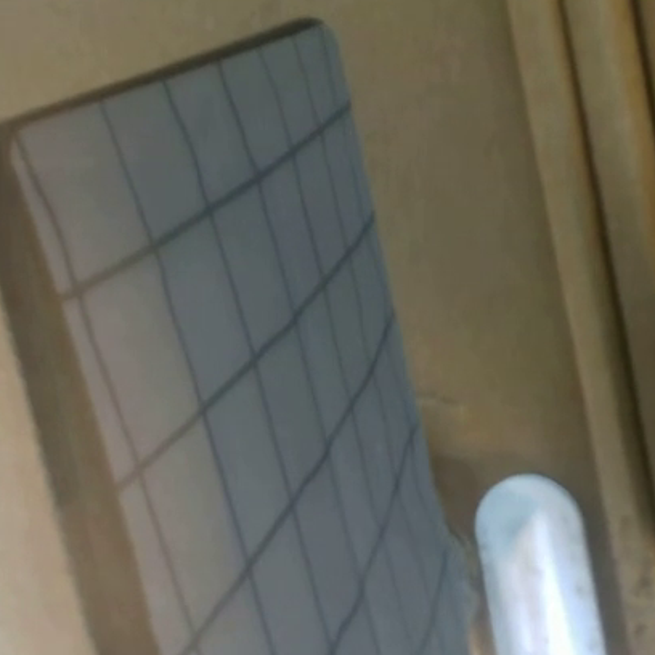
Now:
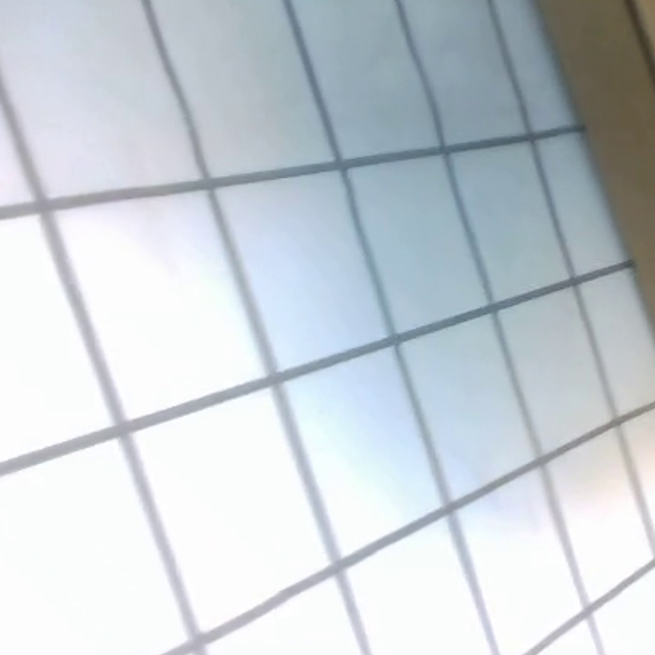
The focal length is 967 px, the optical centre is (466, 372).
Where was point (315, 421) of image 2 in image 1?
out of view
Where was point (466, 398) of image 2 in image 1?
out of view
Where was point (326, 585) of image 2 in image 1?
out of view
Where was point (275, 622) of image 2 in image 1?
out of view
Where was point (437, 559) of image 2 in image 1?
out of view
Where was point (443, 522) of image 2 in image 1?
out of view
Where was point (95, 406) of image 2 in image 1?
out of view
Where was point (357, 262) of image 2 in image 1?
out of view
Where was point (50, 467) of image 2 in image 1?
out of view
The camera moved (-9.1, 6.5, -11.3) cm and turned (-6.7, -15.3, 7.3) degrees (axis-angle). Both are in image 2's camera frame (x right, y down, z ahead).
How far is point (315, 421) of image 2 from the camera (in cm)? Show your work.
Same point in image 1: out of view, so can't triangulate
Estimated depth ≈ 25.0 cm
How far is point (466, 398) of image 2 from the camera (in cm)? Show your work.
Same point in image 1: out of view, so can't triangulate
Estimated depth ≈ 28.7 cm
